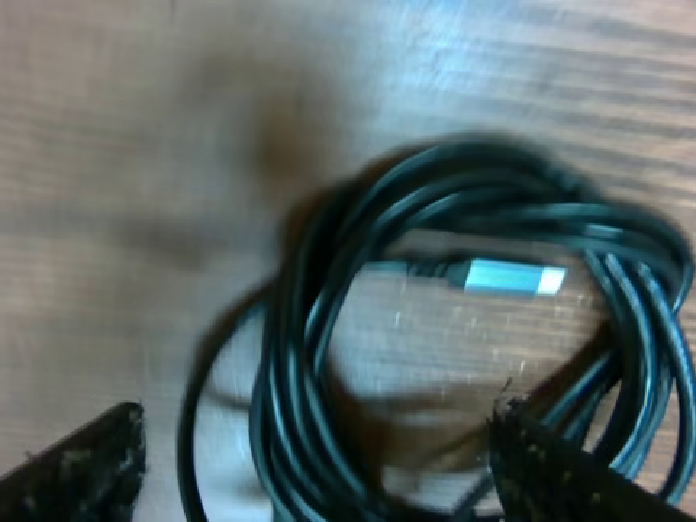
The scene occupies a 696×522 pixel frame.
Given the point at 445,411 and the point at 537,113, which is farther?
the point at 445,411

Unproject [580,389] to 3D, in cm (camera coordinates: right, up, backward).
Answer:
(7.0, -3.9, -14.5)

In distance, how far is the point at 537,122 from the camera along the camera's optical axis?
12.3 centimetres

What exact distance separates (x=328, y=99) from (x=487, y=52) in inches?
1.61

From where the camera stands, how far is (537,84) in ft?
0.396

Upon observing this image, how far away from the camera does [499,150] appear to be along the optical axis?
0.125 meters

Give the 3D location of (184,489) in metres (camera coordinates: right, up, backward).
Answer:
(-0.051, -0.072, -0.145)

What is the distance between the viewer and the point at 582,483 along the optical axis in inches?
2.58

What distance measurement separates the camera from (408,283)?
0.134 meters

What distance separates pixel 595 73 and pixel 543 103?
0.047 ft

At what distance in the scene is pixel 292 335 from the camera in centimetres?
12.4

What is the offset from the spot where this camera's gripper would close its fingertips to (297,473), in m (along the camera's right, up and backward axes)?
(-0.008, -0.027, -0.040)

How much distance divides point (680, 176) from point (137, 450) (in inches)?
5.87

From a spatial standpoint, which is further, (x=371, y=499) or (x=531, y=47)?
(x=371, y=499)

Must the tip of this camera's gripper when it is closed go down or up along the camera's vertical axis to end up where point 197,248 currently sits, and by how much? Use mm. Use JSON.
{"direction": "up", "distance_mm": 37}

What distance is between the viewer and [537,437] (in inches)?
3.11

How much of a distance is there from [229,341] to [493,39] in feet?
0.349

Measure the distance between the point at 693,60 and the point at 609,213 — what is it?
4.2cm

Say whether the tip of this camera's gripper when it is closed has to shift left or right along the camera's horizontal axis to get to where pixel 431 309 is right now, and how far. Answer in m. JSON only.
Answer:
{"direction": "right", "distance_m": 0.030}

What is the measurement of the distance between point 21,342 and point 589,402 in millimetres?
170

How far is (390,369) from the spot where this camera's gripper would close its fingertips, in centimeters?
5.0

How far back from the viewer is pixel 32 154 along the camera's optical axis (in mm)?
117

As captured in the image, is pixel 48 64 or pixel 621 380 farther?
pixel 621 380

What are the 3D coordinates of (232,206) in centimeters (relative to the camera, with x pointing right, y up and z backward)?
(-3.1, 1.5, -12.4)

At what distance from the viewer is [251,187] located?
12.3cm
